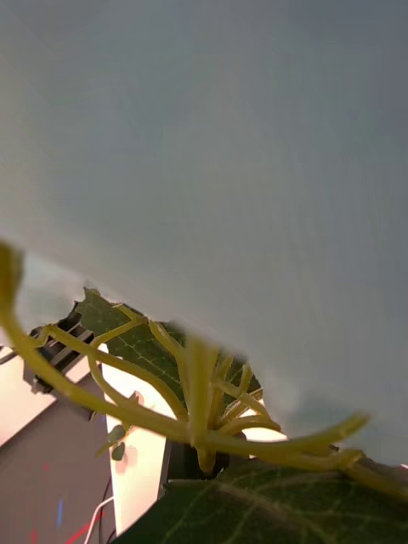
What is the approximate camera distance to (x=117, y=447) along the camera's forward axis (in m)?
0.57

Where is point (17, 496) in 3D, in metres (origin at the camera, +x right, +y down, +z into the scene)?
(-1.090, 1.340, 1.978)

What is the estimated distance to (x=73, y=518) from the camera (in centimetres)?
158.6

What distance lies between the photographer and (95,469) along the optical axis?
1.75m

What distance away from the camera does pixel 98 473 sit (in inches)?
67.81

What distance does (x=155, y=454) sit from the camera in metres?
0.52

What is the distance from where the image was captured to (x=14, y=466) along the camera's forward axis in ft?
7.40

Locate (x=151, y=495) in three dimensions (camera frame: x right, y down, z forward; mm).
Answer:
(-67, 312, 465)

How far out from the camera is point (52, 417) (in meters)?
2.45

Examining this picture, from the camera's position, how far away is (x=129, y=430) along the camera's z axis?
598mm

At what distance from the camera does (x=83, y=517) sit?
1.55m

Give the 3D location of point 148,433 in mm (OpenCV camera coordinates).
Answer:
(-87, 271, 564)

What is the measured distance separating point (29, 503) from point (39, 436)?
53.2 centimetres
